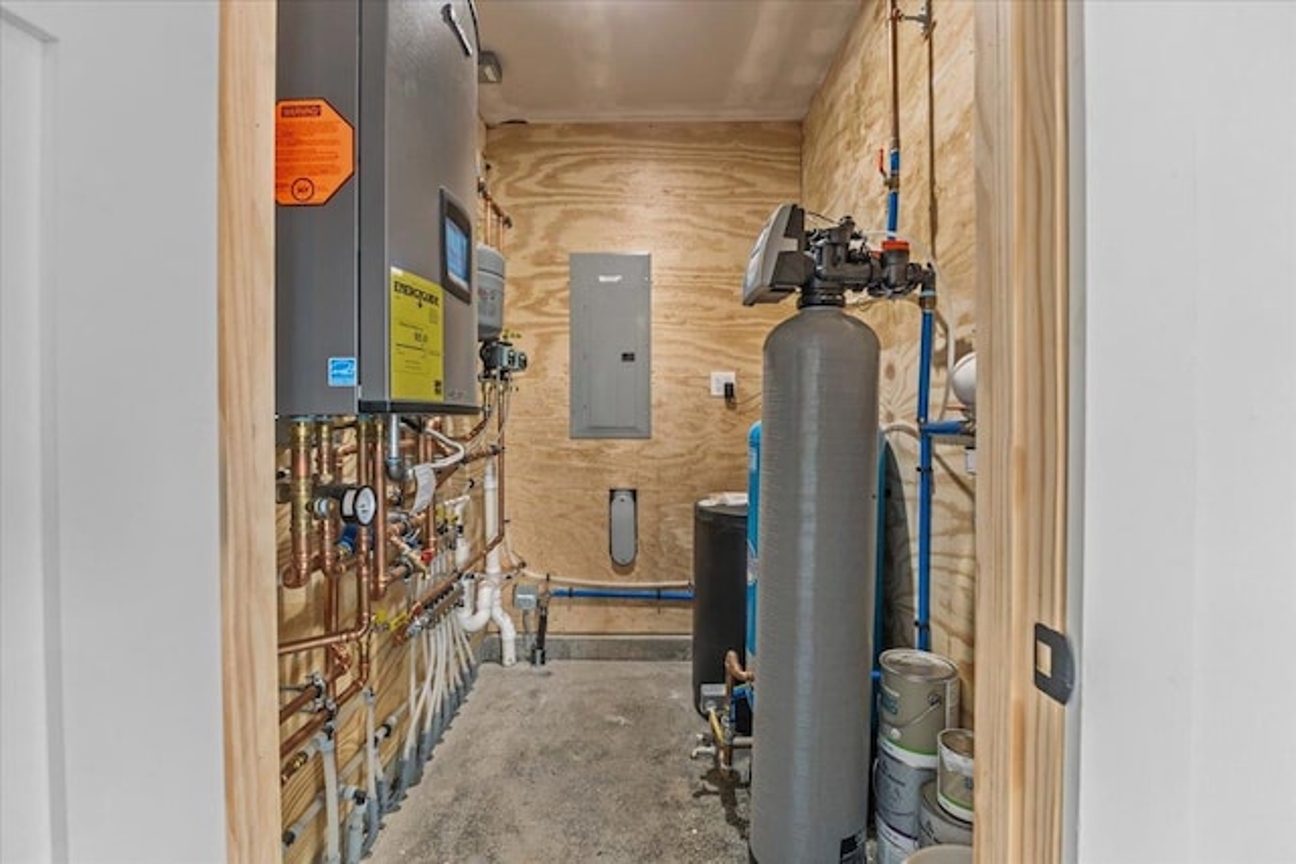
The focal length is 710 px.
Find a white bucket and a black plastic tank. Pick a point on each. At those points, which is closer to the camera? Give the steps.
White bucket: at (900, 786), depth ≈ 158.7 cm
Black plastic tank: at (717, 589), depth ≈ 247.3 cm
Compare the depths: 158.7 < 247.3
Answer: white bucket
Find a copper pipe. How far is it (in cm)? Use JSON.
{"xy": [379, 531], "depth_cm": 152.9}
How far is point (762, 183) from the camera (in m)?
2.989
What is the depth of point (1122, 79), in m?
0.682
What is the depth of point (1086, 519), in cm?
69.4
